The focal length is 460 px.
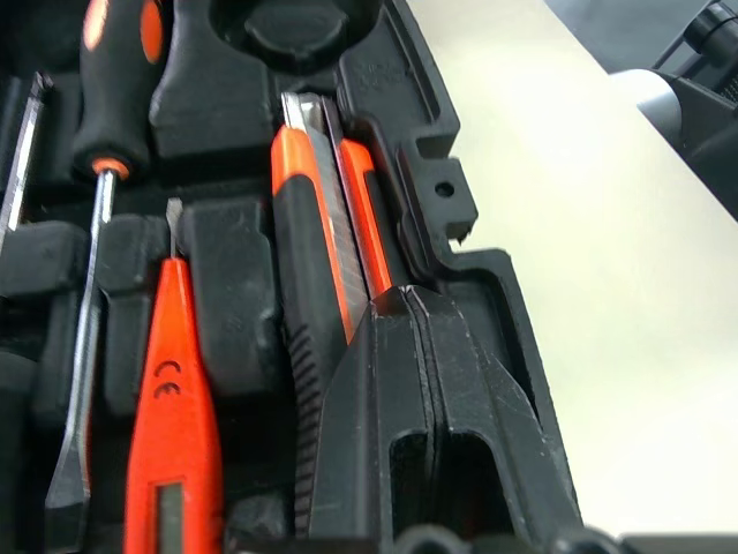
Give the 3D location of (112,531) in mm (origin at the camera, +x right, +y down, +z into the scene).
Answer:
(-51, 51, 91)

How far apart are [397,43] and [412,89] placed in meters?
0.020

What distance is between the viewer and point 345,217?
11.5cm

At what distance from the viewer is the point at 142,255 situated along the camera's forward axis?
11.0 cm

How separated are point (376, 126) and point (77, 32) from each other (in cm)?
11.5

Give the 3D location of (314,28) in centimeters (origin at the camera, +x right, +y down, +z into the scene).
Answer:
(-1.8, -8.5, 15.3)

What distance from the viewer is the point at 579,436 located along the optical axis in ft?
0.381

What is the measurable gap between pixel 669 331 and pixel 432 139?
3.42 inches

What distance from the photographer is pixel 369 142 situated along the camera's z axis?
5.13 inches

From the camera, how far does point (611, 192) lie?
0.492 ft

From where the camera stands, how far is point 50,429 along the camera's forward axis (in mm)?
97

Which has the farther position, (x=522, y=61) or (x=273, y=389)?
(x=522, y=61)

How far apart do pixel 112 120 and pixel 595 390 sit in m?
0.152

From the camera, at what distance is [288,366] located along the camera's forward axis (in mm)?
103

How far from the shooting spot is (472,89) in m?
0.169

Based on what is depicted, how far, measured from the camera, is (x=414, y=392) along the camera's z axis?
6.1cm

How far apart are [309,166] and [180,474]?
75 millimetres

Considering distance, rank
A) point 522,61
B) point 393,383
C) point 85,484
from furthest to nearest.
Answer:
point 522,61, point 85,484, point 393,383

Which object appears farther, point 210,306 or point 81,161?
point 81,161

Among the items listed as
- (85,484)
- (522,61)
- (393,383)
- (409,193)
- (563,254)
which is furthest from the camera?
(522,61)

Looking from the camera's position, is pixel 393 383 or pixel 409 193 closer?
pixel 393 383

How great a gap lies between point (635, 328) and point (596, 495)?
0.048 m

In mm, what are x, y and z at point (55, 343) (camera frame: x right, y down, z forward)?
(-71, 15, 103)
